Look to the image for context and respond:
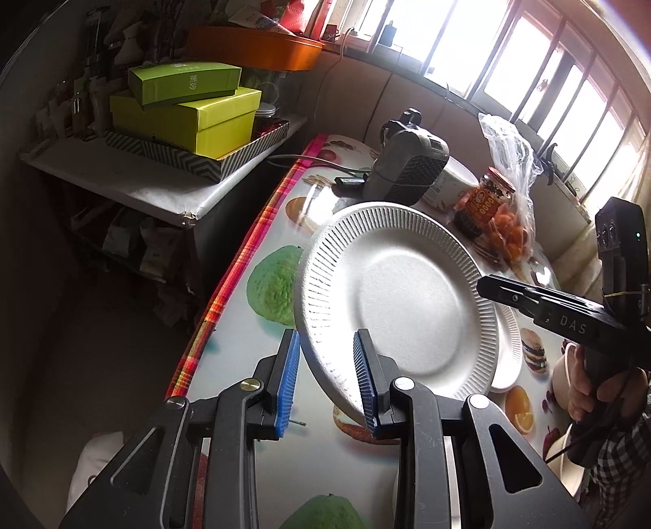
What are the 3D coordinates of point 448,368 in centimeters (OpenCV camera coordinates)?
(9.0, 6.9, 15.5)

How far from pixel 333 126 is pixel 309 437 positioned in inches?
26.55

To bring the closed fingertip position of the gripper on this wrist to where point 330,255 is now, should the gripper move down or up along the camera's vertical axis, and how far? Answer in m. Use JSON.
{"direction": "up", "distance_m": 0.045}

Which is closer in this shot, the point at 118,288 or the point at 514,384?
the point at 514,384

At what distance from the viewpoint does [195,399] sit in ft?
0.505

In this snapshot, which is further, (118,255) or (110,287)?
(110,287)

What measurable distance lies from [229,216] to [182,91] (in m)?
0.235

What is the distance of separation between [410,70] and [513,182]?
14.43 inches

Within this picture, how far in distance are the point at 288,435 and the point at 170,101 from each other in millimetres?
398

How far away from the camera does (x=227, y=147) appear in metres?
0.347

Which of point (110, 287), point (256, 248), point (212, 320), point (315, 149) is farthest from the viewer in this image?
point (110, 287)

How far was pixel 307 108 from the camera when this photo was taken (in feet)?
1.841

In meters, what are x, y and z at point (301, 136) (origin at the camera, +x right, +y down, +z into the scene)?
(-0.063, -0.379, 0.623)

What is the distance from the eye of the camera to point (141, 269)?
1.449 ft

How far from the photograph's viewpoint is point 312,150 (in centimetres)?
44.5

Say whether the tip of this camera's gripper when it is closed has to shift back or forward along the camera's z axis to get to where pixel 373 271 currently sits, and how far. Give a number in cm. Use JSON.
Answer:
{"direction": "forward", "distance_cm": 4.3}

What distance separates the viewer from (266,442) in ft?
0.495

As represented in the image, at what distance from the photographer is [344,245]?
16.5cm

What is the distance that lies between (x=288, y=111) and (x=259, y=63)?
0.688 ft

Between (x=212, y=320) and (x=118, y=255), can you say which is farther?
(x=118, y=255)

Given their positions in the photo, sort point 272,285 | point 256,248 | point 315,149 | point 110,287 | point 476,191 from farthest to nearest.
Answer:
point 110,287
point 315,149
point 476,191
point 256,248
point 272,285

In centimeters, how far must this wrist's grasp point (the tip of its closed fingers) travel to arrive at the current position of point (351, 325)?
2.5

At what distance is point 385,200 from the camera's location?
34.0 centimetres

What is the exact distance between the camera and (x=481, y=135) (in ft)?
1.640

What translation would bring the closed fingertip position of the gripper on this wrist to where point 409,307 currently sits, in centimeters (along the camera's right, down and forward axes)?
(6.1, -1.0, 3.9)

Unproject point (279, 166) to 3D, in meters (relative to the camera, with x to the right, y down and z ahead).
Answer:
(-0.102, -0.247, 0.539)

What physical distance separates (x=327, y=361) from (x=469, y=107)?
693 millimetres
